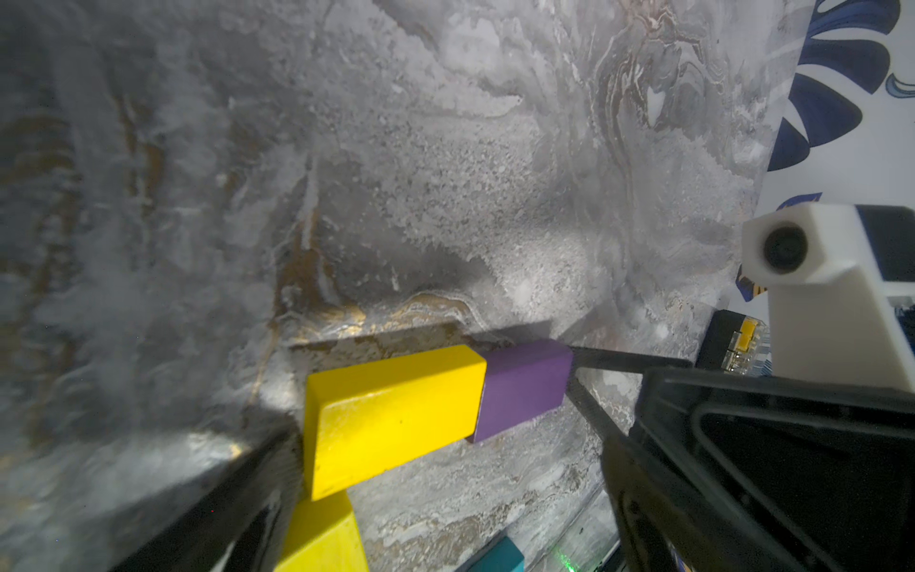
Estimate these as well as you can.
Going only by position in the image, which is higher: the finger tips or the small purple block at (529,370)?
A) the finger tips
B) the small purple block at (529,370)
B)
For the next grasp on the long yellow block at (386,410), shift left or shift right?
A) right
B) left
B)
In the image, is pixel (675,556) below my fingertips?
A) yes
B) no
A)
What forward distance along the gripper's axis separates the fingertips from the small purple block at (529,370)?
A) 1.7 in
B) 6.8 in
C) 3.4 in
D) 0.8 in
A)
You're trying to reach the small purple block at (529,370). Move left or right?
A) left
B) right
B)
